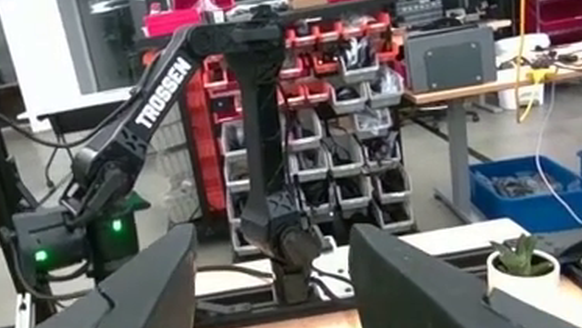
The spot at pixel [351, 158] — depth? It's roughly 2.37m from the lens.
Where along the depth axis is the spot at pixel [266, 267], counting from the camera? Around 0.86m.
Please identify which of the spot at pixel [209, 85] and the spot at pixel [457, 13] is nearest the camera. The spot at pixel [209, 85], by the look of it.
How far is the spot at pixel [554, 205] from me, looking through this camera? Maybe 2.54m.
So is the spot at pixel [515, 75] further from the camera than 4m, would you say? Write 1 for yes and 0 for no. 0
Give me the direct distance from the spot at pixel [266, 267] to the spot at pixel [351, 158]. I get 1.55m.
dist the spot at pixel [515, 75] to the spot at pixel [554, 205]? It's about 0.68m.
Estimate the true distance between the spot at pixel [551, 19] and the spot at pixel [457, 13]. Best guess: 0.79m.
